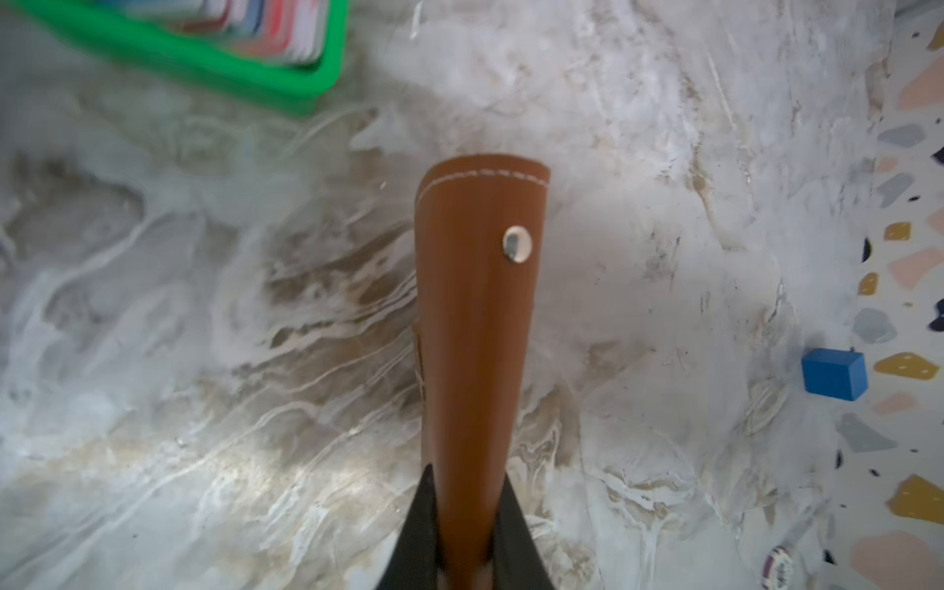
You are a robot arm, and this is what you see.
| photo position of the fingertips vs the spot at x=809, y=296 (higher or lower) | lower |
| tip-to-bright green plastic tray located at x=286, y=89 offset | left: 2 in, up: 4 in, forward: 2 in |
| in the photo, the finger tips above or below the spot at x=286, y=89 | below |
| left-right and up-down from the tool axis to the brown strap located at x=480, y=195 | right: 0 in, up: 3 in |
